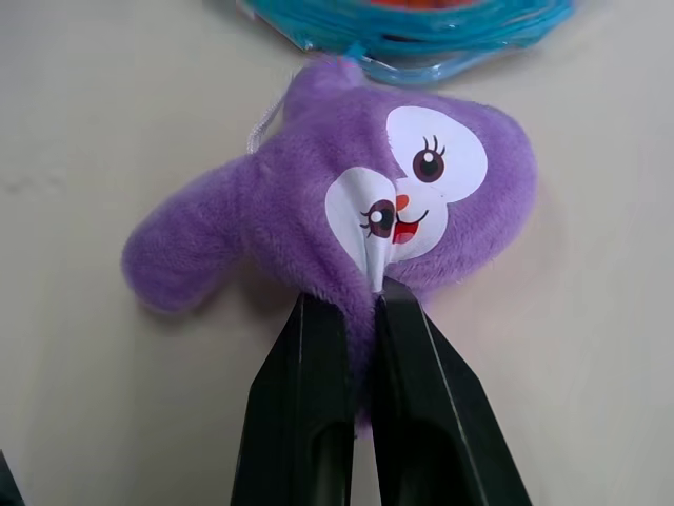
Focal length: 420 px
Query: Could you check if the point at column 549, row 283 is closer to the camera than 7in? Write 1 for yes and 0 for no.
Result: 1
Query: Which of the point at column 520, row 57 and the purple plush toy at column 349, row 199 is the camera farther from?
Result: the point at column 520, row 57
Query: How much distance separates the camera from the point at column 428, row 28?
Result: 6.1in
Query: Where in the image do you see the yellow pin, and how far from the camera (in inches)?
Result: no yellow pin in this image
